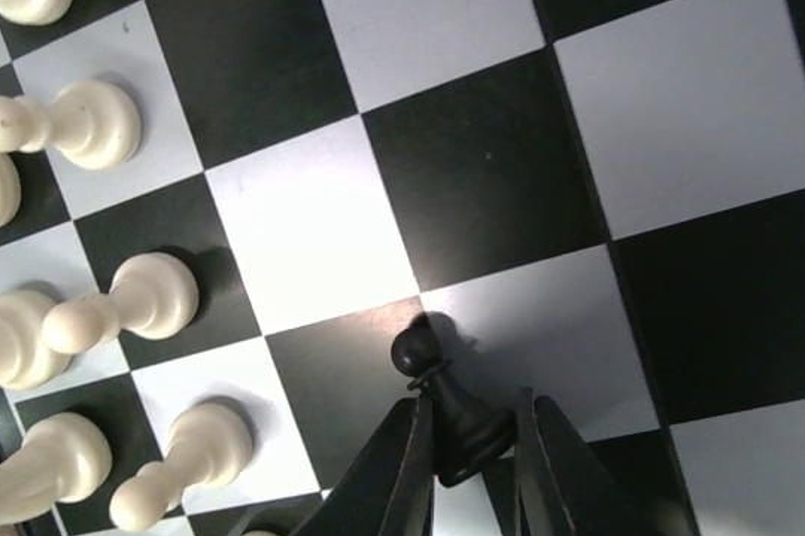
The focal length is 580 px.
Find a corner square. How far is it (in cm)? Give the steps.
Location: (743, 295)
Endpoints: (721, 213), (772, 404)
Size in pixels = sqrt((772 - 721)^2 + (404 - 213)^2) = 198 px
Real size: about 3.1 cm
Depth = focal length * real size / size in pixels = 580 * 3.1 / 198 = 9.1 cm
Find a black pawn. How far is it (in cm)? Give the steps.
Location: (474, 434)
Endpoints: (391, 351), (488, 460)
Size in pixels = sqrt((488 - 391)^2 + (460 - 351)^2) = 146 px
Real size: about 2.4 cm
Depth = focal length * real size / size in pixels = 580 * 2.4 / 146 = 9.5 cm
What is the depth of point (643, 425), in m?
0.09
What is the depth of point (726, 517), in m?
0.09
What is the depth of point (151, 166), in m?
0.11
